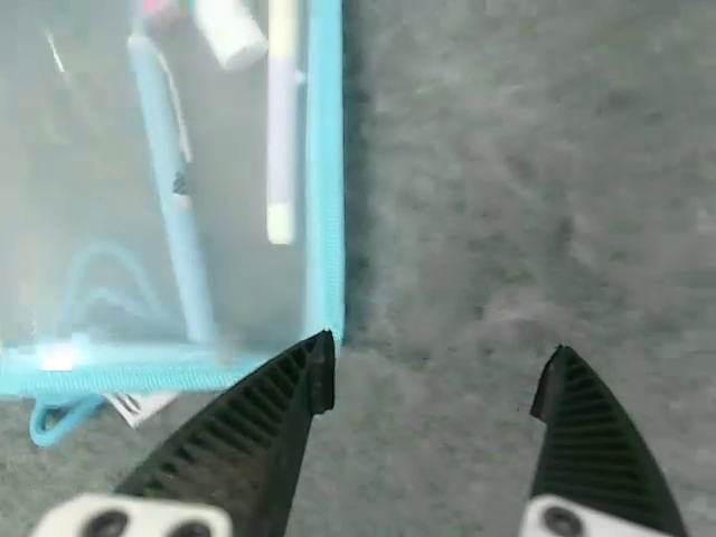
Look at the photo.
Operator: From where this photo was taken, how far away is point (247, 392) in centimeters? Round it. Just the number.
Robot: 10
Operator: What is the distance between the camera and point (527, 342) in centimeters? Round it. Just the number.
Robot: 22
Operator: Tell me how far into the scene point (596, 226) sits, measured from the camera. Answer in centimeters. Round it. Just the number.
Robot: 22
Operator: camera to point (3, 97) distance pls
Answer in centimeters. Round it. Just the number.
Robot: 20
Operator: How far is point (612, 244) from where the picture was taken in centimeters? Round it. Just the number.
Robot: 22
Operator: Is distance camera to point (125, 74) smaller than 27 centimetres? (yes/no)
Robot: Yes.
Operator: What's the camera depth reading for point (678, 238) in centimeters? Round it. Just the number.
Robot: 22
